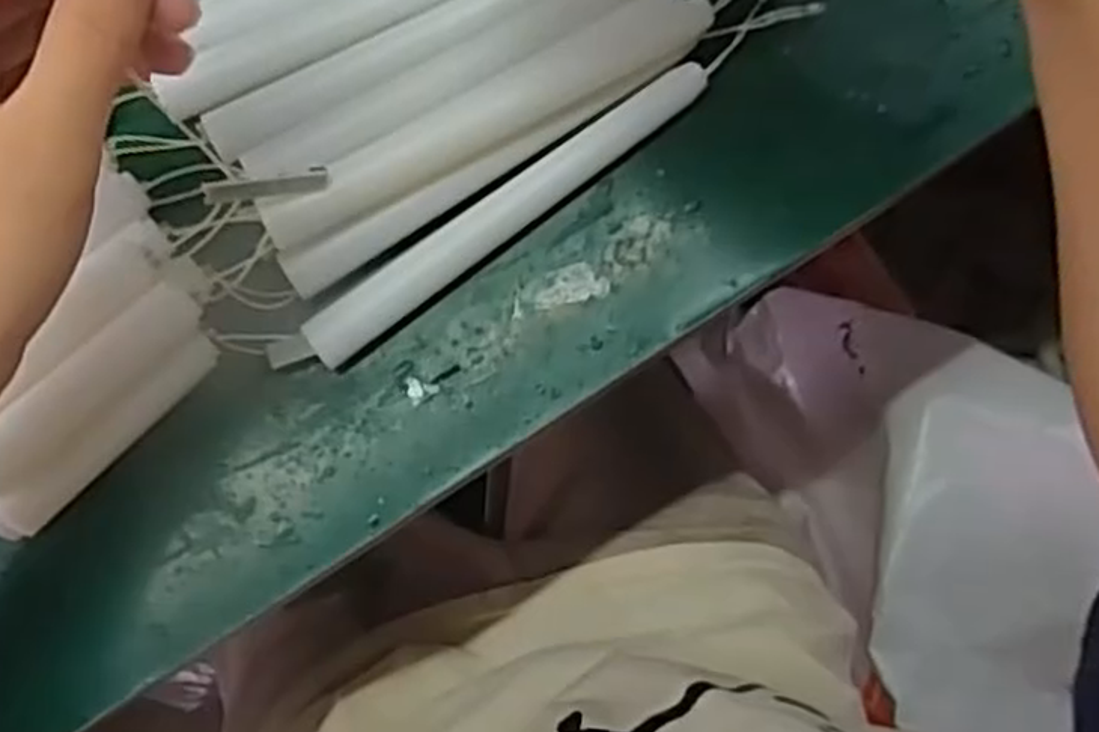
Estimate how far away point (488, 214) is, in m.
0.321
